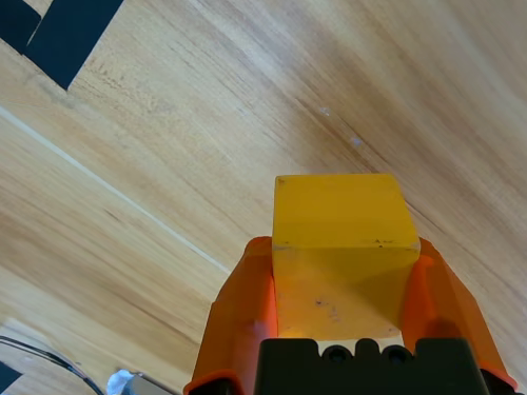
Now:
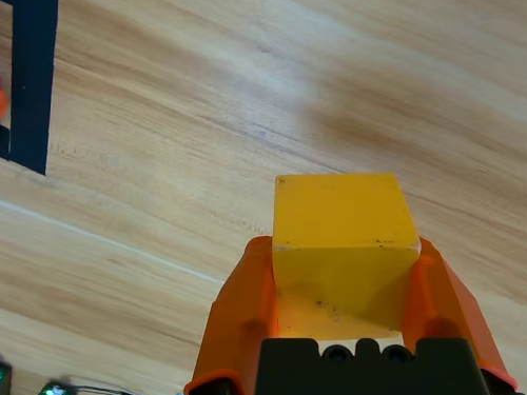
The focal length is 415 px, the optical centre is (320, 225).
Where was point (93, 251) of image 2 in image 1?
[89, 195]
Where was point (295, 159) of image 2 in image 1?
hidden
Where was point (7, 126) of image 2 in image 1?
[41, 13]
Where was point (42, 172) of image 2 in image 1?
[64, 85]
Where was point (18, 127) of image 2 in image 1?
[56, 21]
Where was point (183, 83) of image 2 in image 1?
[297, 57]
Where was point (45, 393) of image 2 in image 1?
out of view
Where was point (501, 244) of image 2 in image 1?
[516, 316]
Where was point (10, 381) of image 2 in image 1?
out of view
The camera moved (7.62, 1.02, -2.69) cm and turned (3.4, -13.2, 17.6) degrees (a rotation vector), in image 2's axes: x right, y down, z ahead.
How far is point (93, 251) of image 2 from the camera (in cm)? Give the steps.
In image 1: (89, 195)
Lens distortion: small
With the camera's turn undone = (89, 195) rotated by (-3.4, 13.2, -17.6) degrees = (205, 272)
Disparity in x = 205 - 93 = 112 px
Pixels from centre = 205 - 320 = -115 px
Depth = (focal length · move right - pixels from centre · move ahead) / disparity = (415 · 7.62 - (-115) · (-2.69)) / 112 = (3162.3 - 309.35) / 112 = 2852.95 / 112 = 25.5 cm
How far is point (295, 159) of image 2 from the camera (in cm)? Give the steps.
In image 1: hidden, so can't triangulate
Estimated depth ≈ 21.3 cm
